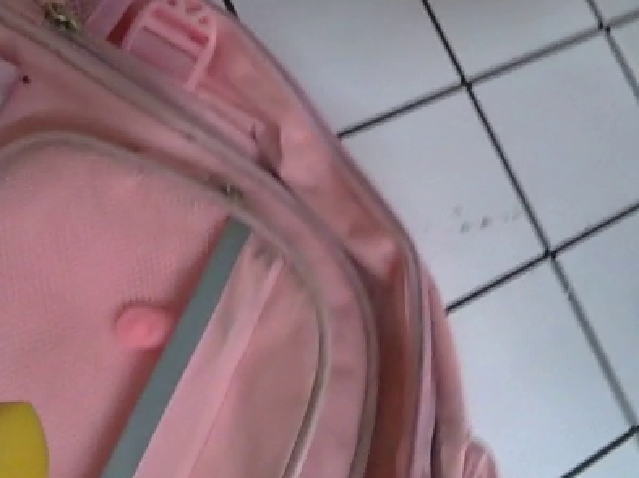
> In a 1x2 grid whose cells are indexed by decreasing x, which cell contains the pink buckle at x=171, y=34, column 0 or column 1?
(A) column 1
(B) column 0
(A)
> If this photo were printed mirror-reversed across a two-page spread, which page would the grey strip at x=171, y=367 be on, left or right?
(A) right
(B) left
(A)
> If this photo were flipped vertically, would the grey strip appear on the left or right side of the gripper?
(A) left
(B) right
(A)
